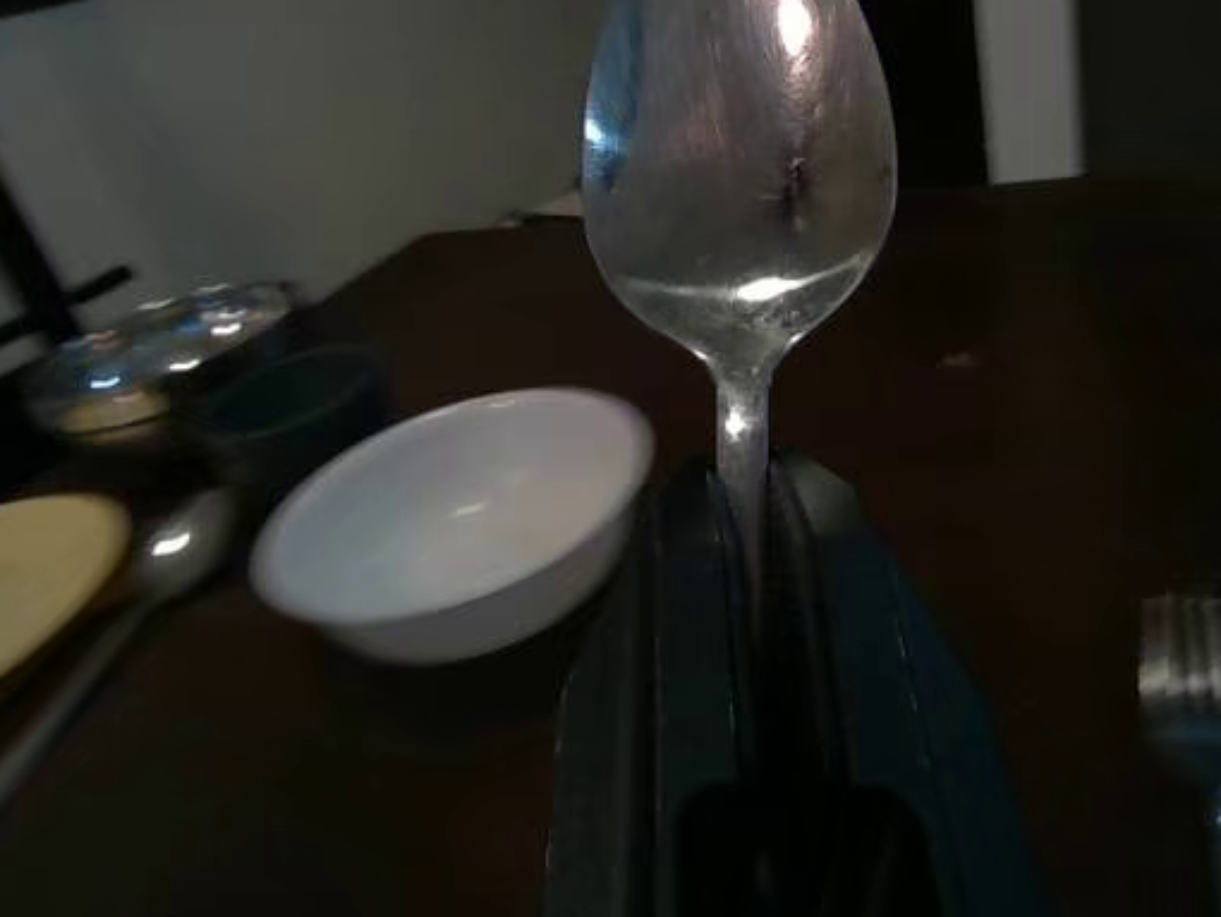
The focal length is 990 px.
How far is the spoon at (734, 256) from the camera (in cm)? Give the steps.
True size: about 3.8 cm
Edges: (594, 256), (875, 256)
Size in pixels = 875 - 594 = 281 px
Distance from the camera = focal length * true size / size in pixels = 990 * 3.8 / 281 = 13.4 cm
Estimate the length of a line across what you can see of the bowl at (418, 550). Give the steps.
True size: about 15.1 cm
Edges: (282, 611), (651, 447)
Size in pixels = sqrt((651 - 282)^2 + (611 - 447)^2) = 404 px
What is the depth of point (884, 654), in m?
0.074
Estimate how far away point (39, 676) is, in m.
0.439
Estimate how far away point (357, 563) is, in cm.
40.8
